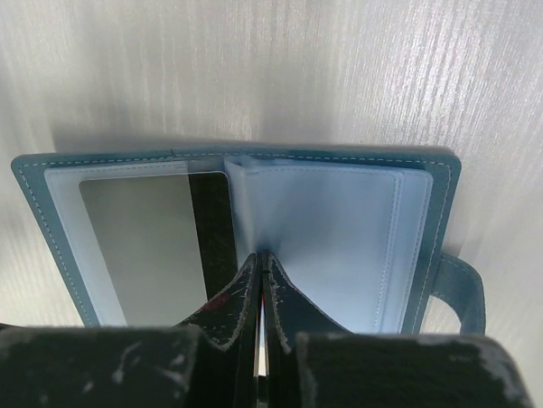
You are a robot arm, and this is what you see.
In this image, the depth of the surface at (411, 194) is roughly 126mm.
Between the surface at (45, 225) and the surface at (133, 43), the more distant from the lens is the surface at (45, 225).
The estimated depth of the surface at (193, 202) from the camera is 136mm.
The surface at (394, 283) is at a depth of 145mm.
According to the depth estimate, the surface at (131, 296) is 161mm from the camera.
